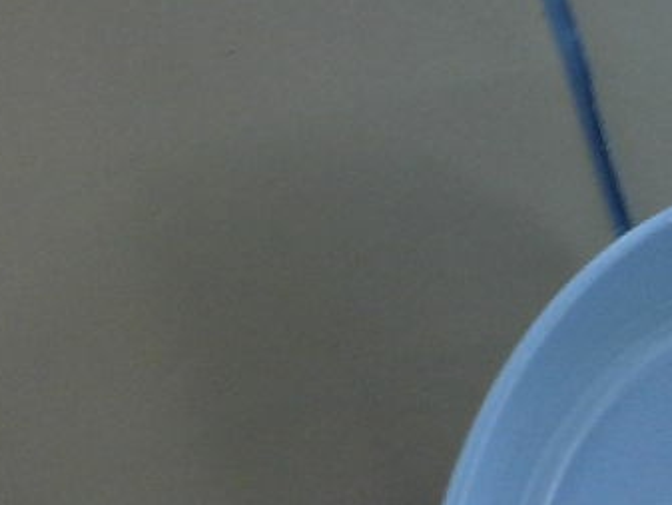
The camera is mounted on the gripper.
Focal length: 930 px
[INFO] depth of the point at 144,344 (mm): 265
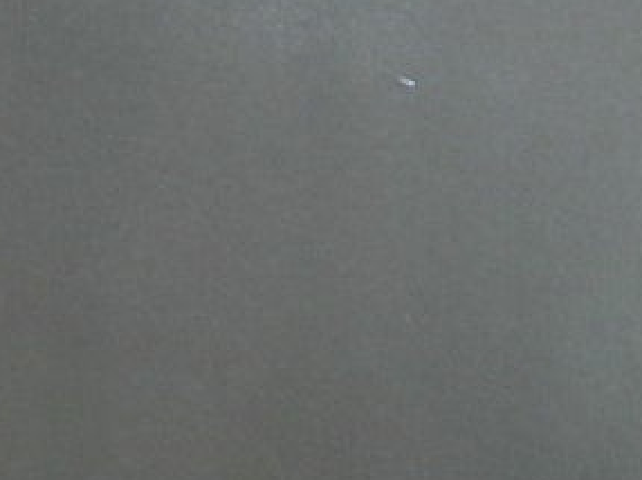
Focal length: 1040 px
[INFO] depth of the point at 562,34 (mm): 198
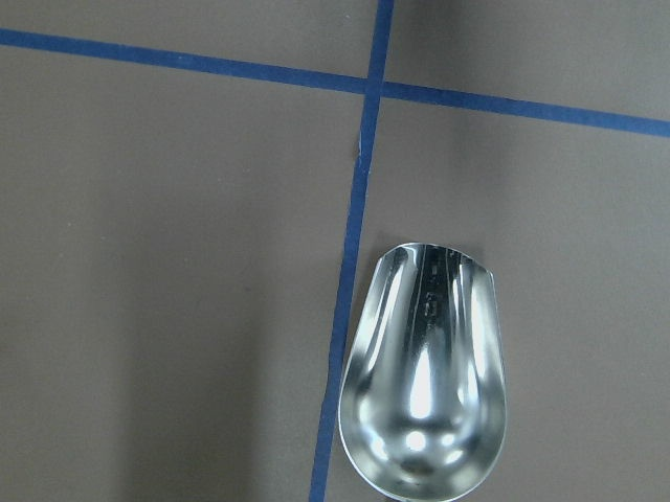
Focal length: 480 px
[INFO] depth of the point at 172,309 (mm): 317
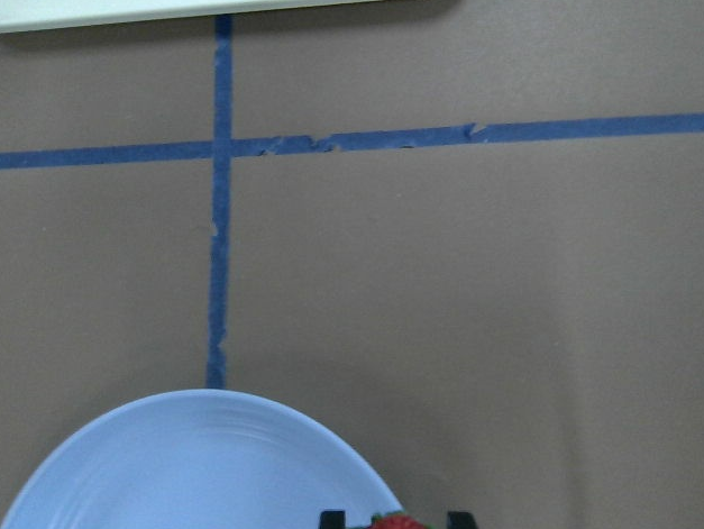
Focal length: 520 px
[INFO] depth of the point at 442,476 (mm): 254
